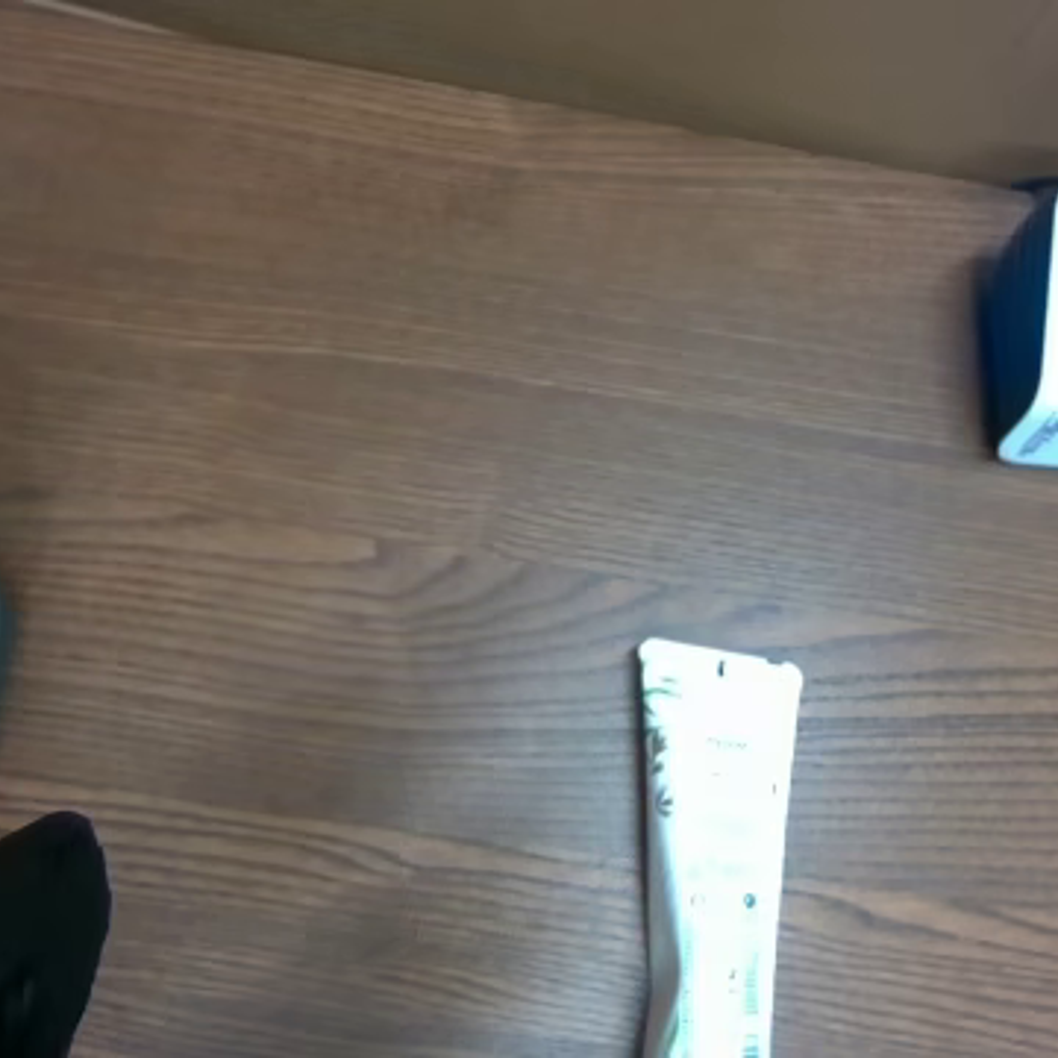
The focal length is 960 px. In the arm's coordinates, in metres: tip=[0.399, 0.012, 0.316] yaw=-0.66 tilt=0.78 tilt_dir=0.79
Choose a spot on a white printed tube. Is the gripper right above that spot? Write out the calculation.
White printed tube: at (715, 695)
Going straight down, the gripper lands at: (492, 845)
Offset right in the image ≈ 0.094 m
Offset up in the image ≈ 0.064 m
Image right, in the arm's axes = (cos(yaw), sin(yaw)) = (cos(-0.66), sin(-0.66)) = (0.790, -0.613)
Image up, in the arm's axes = (-sin(yaw), cos(yaw)) = (0.613, 0.790)
Move = offset right · image right + offset up · image up = 0.094 · (0.790, -0.613) + 0.064 · (0.613, 0.790) = (0.113, -0.007) m
Goal = tip + move = (0.399, 0.012) + (0.113, -0.007) = (0.512, 0.005) m
Distance to move = √(0.113² + (-0.007)²) = 0.113 m
Lined up (within 0.02 m)? 0.113 ≥ 0.02, so no
